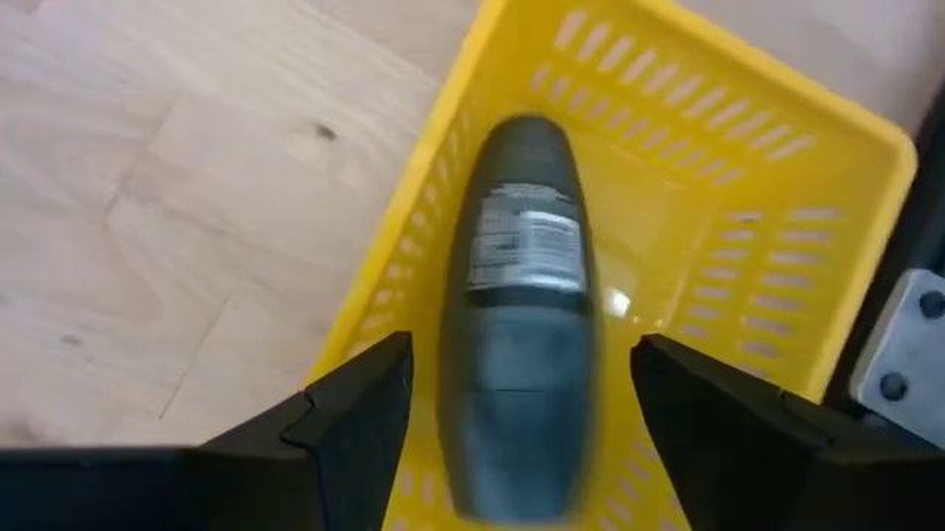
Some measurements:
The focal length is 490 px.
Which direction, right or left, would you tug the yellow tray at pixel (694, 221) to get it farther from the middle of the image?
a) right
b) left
a) right
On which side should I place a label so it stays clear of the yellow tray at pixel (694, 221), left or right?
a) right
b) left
b) left
